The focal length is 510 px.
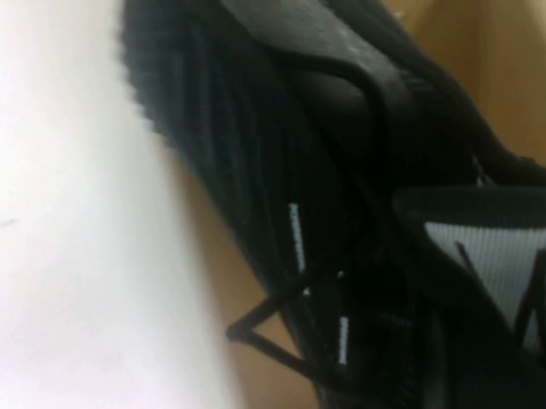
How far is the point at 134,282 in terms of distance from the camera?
1.173 ft

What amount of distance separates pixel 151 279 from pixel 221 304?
0.052m

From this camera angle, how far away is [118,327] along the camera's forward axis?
0.348 metres

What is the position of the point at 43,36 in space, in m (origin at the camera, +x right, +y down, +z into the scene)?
(-0.174, -0.136, 0.404)

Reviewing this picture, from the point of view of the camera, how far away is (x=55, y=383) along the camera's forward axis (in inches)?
13.13

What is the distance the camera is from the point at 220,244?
0.371 m

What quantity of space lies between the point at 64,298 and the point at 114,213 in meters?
0.067

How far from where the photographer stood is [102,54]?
0.405 meters

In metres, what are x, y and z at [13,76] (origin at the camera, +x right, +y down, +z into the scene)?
(-0.191, -0.102, 0.392)

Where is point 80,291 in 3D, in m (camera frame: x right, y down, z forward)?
(-0.126, 0.056, 0.352)

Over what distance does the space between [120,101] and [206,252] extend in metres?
0.135

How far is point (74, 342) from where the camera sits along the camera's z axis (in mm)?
342

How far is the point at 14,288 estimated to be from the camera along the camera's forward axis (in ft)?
1.143

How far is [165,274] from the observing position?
0.361 m

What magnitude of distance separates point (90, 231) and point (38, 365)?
0.306 ft

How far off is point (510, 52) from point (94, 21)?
306 millimetres

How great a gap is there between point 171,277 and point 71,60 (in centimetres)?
18.9

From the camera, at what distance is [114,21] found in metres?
0.415
